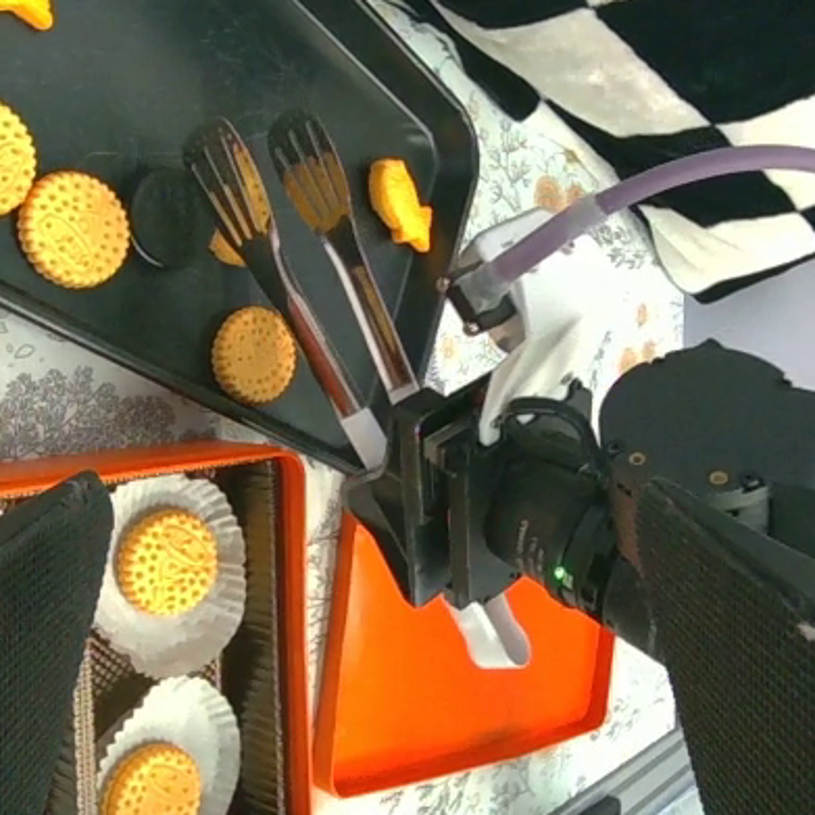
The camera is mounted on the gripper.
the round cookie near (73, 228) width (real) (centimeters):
4.6
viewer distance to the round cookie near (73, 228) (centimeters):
37.3
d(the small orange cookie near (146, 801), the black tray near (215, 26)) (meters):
0.364
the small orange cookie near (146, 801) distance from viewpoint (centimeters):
39.8
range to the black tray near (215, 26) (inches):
17.2
